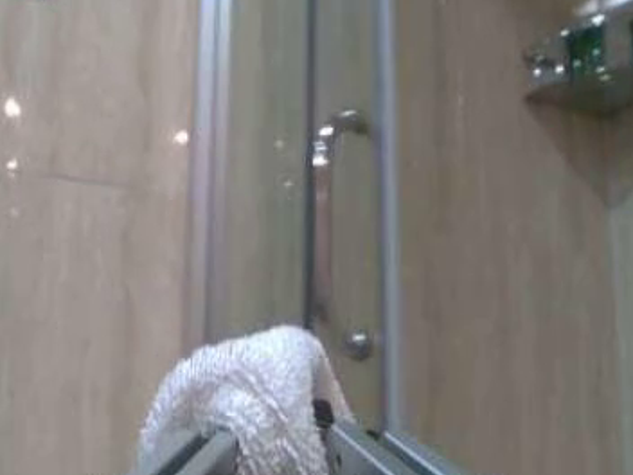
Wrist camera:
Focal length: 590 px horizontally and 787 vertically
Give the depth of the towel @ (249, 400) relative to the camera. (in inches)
6.7 in

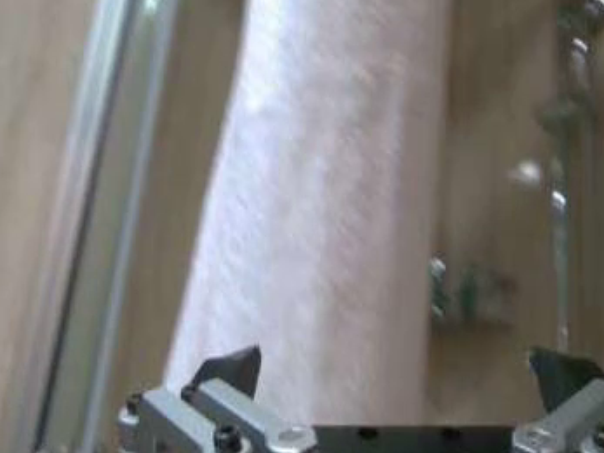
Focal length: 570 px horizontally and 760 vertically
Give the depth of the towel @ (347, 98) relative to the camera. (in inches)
11.8 in

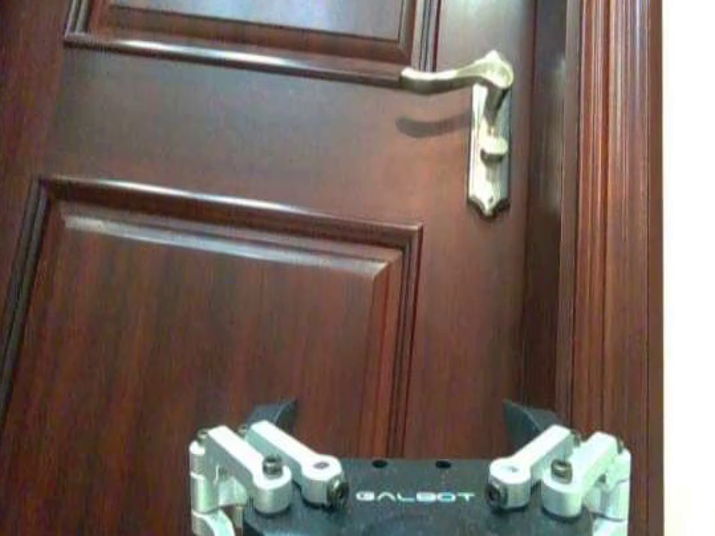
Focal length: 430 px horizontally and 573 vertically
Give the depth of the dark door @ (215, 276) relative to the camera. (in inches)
17.8 in

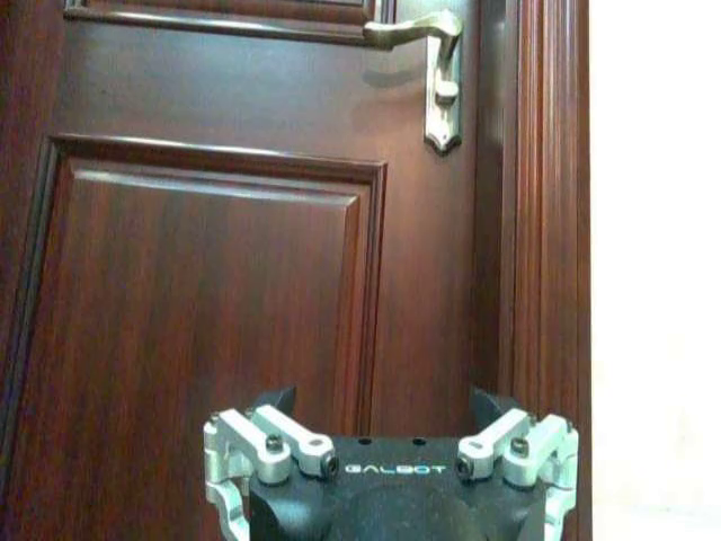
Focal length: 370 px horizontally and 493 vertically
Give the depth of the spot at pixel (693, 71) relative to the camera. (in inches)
14.2 in

